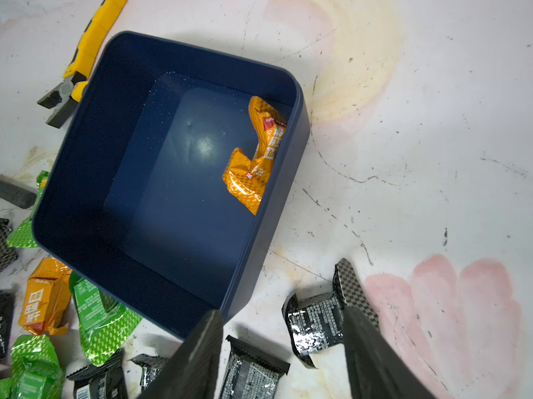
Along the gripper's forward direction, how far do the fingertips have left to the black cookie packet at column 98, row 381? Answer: roughly 4.9 cm
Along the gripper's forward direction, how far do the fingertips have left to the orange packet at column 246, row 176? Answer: roughly 11.0 cm
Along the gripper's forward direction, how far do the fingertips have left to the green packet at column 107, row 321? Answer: roughly 7.8 cm
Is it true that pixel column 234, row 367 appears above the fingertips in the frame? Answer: no
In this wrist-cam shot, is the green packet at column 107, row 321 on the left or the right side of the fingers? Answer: left
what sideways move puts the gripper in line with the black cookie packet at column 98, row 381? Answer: 16.4 cm left
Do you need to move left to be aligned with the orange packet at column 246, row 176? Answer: yes
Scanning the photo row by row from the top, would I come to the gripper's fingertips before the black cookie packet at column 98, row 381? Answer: yes
